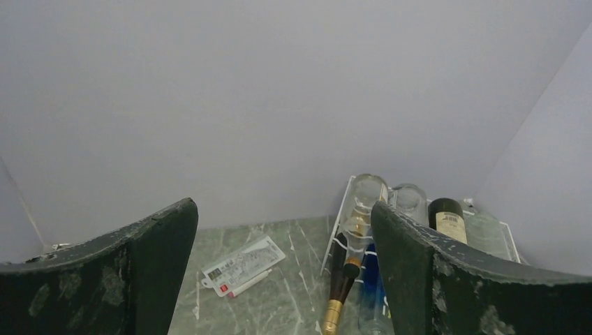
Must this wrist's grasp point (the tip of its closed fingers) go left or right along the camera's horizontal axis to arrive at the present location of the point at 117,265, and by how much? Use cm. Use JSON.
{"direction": "left", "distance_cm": 4.3}

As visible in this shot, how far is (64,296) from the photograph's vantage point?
0.211 feet

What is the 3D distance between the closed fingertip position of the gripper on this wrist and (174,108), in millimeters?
476

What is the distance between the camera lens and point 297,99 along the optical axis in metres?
0.609

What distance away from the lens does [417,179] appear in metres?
0.859

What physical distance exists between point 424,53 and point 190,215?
636 mm

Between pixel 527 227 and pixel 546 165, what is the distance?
181 millimetres

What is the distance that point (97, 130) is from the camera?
538 millimetres

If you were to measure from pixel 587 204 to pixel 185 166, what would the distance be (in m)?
0.920

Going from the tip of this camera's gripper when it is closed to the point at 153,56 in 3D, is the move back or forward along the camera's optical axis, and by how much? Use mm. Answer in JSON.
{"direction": "forward", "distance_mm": 346}

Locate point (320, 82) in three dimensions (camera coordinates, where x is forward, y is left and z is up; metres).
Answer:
(0.600, -0.051, 0.174)

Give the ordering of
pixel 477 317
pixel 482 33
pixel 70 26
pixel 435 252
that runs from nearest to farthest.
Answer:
pixel 477 317 < pixel 435 252 < pixel 70 26 < pixel 482 33

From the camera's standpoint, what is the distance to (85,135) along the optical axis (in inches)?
21.20

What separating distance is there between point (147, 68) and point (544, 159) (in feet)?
3.114

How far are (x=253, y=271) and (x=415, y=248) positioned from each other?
0.612 m

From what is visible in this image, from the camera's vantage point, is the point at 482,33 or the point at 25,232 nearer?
the point at 25,232

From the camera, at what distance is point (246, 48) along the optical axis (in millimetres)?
527

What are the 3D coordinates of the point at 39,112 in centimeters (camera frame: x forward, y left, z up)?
(49.7, 42.7, 9.6)

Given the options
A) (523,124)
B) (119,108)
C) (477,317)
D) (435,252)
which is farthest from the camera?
(523,124)

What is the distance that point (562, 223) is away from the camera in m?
0.747

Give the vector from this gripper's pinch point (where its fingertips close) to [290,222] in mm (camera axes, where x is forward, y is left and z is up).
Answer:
(643, 7, -121)

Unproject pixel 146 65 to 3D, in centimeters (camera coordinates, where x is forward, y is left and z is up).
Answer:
(49.9, 24.9, 17.4)

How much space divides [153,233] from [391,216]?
0.287ft

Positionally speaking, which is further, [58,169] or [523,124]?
[523,124]

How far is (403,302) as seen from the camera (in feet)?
0.334

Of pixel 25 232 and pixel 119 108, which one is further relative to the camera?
pixel 25 232

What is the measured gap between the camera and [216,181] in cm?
67.5
